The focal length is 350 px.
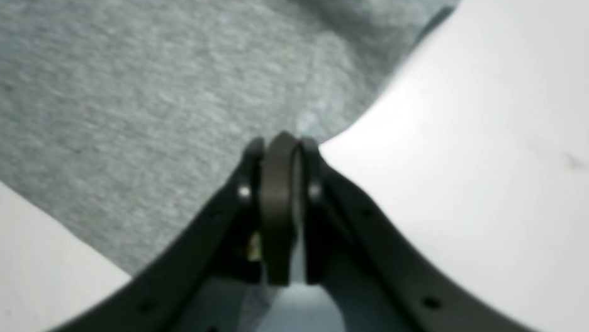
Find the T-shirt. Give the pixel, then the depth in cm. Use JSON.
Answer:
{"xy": [110, 78], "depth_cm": 13.4}

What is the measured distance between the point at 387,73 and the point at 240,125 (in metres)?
0.054

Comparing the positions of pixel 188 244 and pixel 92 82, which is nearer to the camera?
pixel 188 244

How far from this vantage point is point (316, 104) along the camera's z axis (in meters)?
0.120

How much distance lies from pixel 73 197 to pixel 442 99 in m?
0.139

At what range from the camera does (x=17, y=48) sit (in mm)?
140

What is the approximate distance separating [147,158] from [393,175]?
90 millimetres

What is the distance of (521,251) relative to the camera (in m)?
0.109

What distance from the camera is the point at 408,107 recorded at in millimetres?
114

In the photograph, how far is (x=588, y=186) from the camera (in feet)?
0.347

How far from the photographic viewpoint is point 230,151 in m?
0.126

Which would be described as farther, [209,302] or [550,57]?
[550,57]

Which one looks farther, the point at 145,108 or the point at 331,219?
the point at 145,108

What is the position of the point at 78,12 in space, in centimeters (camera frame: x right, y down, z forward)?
(-8.5, -6.0, 13.6)

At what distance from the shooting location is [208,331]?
0.226ft

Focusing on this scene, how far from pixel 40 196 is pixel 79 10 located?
75mm

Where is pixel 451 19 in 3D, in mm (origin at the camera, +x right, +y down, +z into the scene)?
(50, -46, 112)

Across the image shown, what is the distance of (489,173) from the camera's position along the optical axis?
0.361 feet
